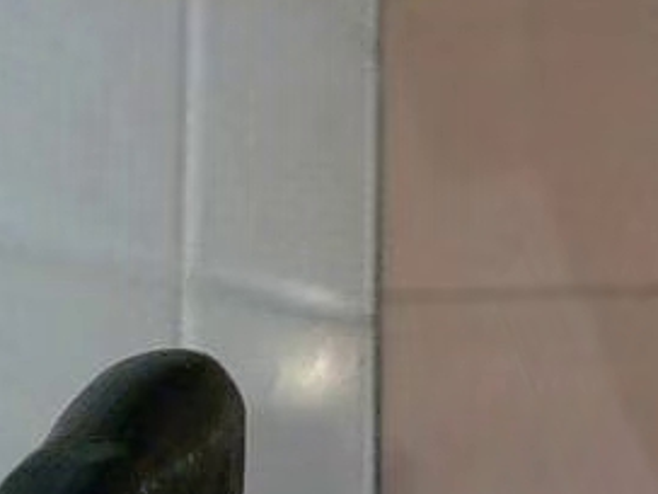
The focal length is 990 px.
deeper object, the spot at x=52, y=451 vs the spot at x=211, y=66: The spot at x=211, y=66
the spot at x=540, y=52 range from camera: 692 mm
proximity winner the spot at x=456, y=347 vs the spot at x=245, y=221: The spot at x=245, y=221
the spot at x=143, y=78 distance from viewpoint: 404 mm
